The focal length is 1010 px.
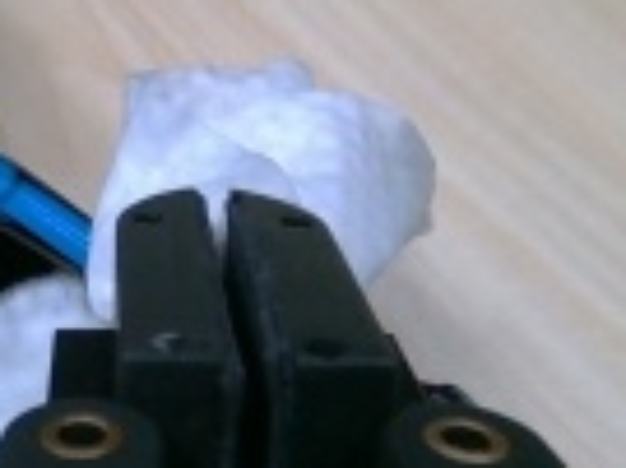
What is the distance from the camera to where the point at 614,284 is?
0.597 feet

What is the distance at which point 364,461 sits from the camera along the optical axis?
0.074m

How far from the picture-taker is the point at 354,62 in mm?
206

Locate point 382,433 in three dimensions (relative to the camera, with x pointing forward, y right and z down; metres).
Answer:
(0.072, 0.004, 0.014)

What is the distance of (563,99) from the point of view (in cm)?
20.5

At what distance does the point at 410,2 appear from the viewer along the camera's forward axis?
21.7 centimetres

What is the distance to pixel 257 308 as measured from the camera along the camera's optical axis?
83 millimetres

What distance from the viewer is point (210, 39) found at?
20.8cm

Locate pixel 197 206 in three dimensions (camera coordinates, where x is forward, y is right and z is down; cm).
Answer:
(9.8, -1.1, -0.3)

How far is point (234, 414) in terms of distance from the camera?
0.245 feet

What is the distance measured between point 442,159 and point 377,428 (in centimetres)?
12.6

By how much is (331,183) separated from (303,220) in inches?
0.53

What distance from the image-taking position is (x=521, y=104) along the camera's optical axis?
0.203 meters

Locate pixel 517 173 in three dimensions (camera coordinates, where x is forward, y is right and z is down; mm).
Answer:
(194, 36, -11)

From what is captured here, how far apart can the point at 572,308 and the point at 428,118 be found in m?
0.045

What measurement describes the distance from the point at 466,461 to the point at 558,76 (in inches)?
5.95
